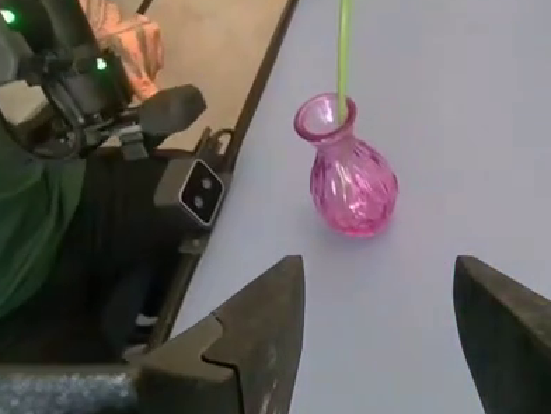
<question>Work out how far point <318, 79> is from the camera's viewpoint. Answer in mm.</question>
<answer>Roughly 454 millimeters.</answer>
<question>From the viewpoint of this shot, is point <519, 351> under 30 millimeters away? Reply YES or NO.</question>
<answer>NO.</answer>
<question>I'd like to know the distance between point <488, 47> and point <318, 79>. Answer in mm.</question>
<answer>Roughly 165 millimeters.</answer>
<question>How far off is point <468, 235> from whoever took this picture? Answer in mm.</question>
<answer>Roughly 305 millimeters.</answer>
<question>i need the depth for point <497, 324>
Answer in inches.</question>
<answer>Roughly 3 inches.</answer>
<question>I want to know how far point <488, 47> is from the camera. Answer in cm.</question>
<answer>Roughly 39 centimeters.</answer>
